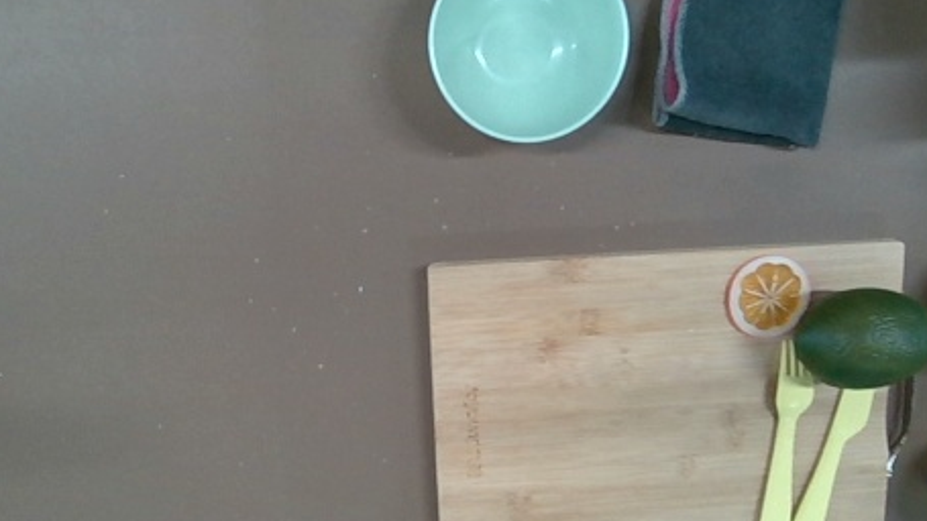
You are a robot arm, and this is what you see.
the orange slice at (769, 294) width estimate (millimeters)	57
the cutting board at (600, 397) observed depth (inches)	22
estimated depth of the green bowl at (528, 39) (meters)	0.51
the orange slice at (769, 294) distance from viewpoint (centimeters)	54
